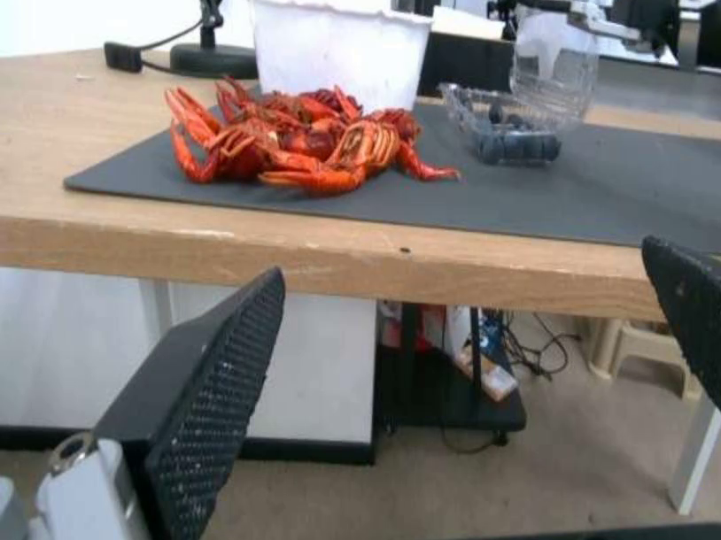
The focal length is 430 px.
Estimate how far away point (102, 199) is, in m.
0.252
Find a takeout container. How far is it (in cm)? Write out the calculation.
Pixel: (311, 46)
Edges: (255, 49), (421, 65)
Apparent size = √((421 − 255)² + (65 − 49)²) = 167 px
True size ≈ 18.9 cm
Depth = focal length × true size ÷ apparent size = 430 × 18.9 ÷ 167 = 48.7 cm
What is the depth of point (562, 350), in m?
1.616
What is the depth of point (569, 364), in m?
1.557
